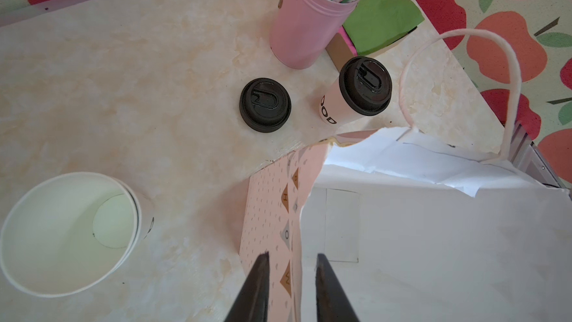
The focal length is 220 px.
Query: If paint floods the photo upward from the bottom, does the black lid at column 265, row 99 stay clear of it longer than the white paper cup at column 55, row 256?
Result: yes
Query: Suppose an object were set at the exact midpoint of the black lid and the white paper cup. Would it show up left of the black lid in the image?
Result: yes
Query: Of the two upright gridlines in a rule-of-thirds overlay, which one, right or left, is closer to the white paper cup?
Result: left
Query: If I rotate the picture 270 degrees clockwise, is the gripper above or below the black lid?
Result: above
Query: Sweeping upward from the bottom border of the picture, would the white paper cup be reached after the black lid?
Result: no
